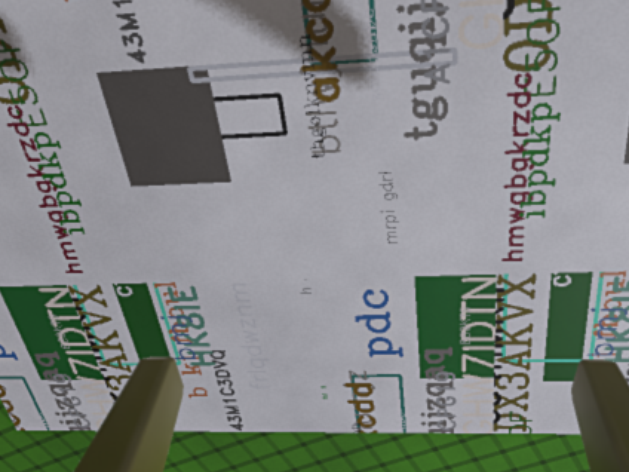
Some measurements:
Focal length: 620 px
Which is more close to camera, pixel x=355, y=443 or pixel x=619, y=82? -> pixel x=619, y=82
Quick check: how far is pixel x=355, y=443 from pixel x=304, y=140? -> 0.125m
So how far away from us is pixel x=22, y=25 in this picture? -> 0.170m
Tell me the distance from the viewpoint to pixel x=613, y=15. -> 0.145m
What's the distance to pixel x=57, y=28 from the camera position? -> 0.169m
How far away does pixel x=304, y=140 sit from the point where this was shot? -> 0.175m
